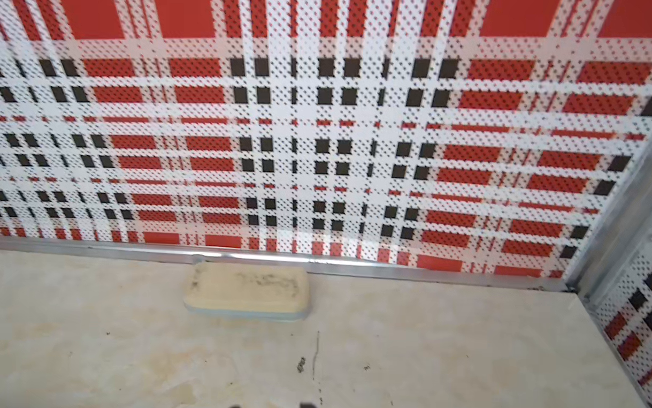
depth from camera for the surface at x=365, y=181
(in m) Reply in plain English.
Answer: It's about 0.551 m away.
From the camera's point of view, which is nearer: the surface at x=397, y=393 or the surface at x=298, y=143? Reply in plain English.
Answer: That would be the surface at x=397, y=393.
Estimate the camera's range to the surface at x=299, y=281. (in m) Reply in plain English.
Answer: Roughly 0.479 m from the viewpoint.
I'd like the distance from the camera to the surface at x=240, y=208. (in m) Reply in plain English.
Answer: Around 0.581 m.
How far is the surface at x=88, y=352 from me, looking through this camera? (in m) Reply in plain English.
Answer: Close to 0.415 m.
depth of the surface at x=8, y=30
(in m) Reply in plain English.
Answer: It's roughly 0.412 m from the lens.
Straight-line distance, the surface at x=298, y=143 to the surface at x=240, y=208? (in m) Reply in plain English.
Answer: Around 0.148 m, point to point.
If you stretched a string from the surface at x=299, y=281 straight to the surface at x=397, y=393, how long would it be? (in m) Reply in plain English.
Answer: About 0.170 m apart.
